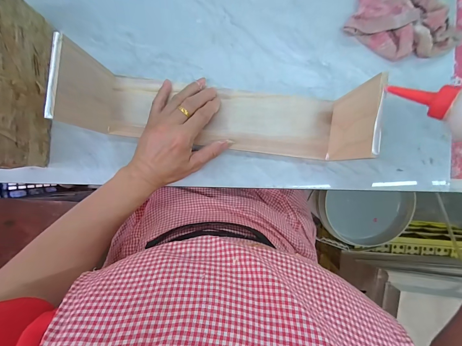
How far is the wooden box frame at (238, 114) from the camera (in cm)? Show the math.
Edge pixels: (48, 78), (381, 121)
Real span: about 42.2 cm
Span in pixels = sqrt((381 - 48)^2 + (121 - 78)^2) = 336 px
Focal length: about 240 px
Distance from the camera = focal length * real span / span in pixels = 240 * 42.2 / 336 = 30.1 cm
